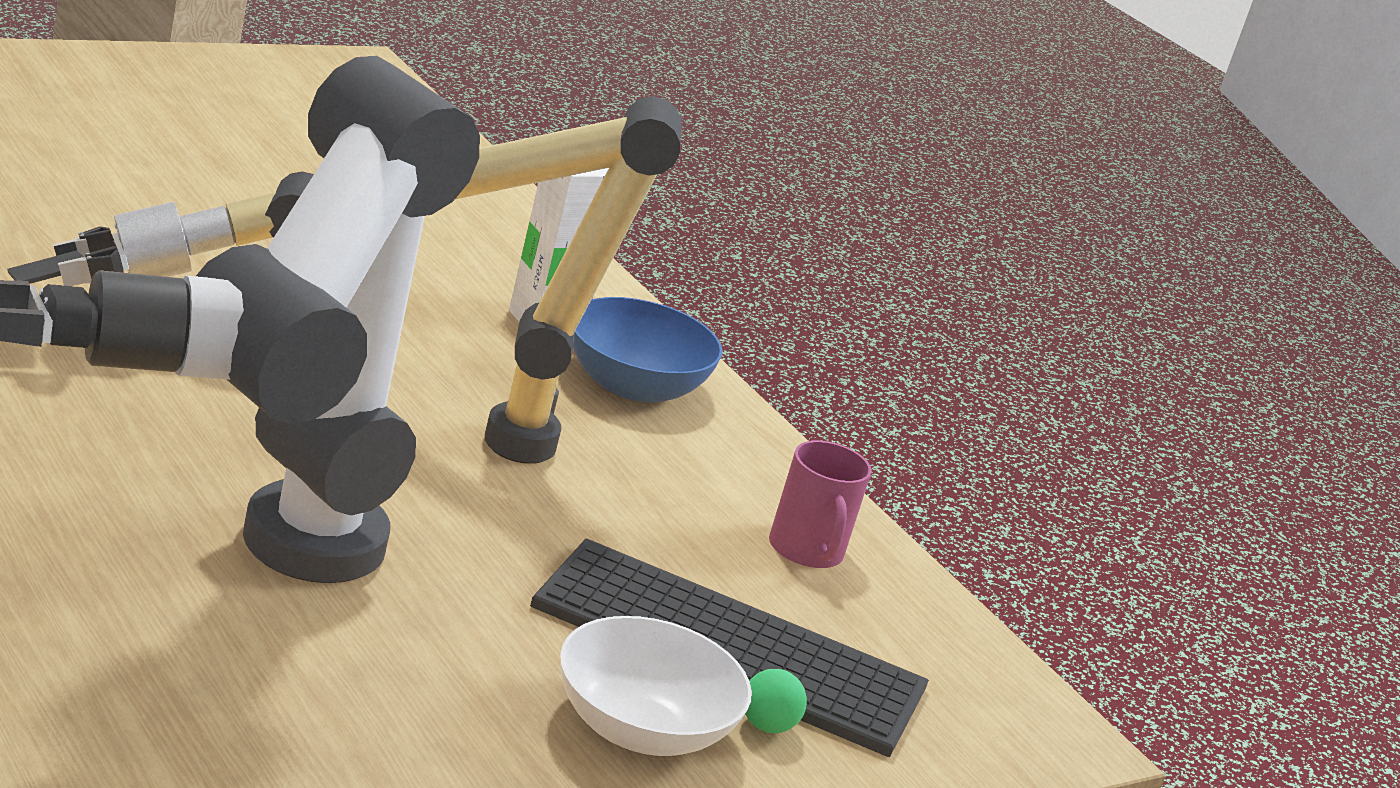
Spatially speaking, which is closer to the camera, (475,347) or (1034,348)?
(475,347)

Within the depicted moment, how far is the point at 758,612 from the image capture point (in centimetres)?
217.5

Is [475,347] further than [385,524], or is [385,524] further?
[475,347]

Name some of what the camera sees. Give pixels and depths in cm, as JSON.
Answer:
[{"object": "tile", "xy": [41, 268], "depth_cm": 228.2}, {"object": "mug", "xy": [819, 504], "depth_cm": 227.3}]

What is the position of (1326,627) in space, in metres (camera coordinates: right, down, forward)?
(1.198, 0.447, 4.385)

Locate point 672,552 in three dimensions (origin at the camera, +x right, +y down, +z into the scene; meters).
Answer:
(-0.027, 0.157, 2.265)

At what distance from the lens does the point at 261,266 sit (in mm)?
1757

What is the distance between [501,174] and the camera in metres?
2.25

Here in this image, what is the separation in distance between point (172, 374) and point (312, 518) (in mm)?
352

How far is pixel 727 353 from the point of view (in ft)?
15.73

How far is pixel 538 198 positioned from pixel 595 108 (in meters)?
3.33

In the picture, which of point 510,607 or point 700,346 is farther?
point 700,346

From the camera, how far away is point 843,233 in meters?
5.53

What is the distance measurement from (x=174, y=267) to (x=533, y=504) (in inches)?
17.02

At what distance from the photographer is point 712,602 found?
2173mm

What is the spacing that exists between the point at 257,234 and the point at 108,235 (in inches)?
6.05

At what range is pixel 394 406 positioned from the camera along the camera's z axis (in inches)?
93.91

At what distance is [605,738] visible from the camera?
1945mm
